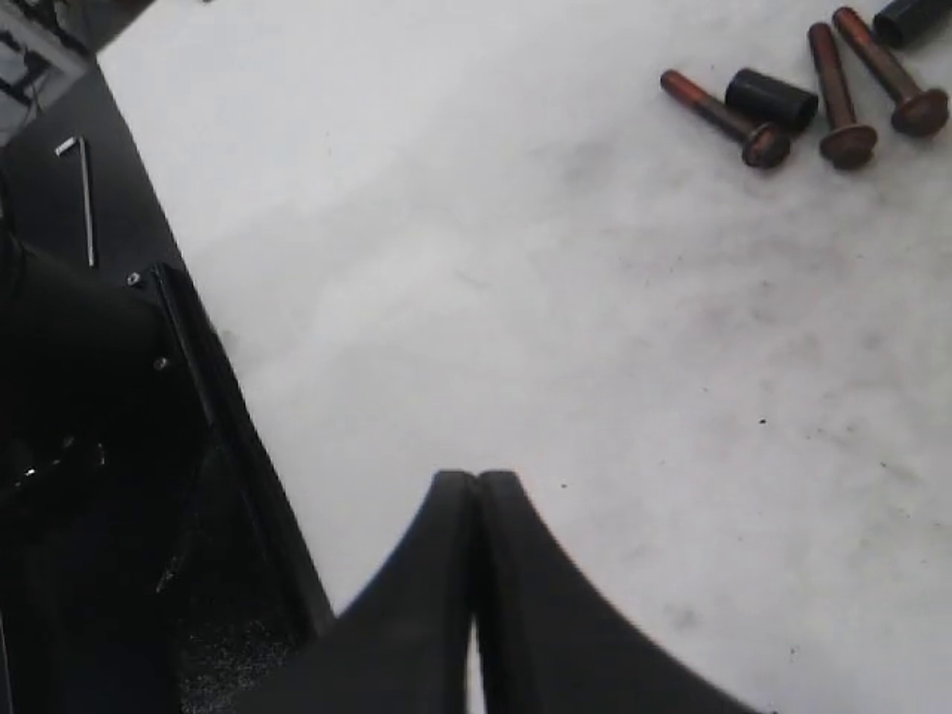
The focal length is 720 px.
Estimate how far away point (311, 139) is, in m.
0.44
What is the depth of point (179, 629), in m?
0.34
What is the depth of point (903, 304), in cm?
26.3
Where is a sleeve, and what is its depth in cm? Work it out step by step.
Position in the image: (771, 97)
Opposite edges: (728, 84), (812, 117)
Apparent span = sqrt((812 - 728)**2 + (117 - 84)**2) = 90 px
Actual span ~ 3.8 cm
Depth = focal length * actual span / apparent span = 720 * 3.8 / 90 = 30.4 cm
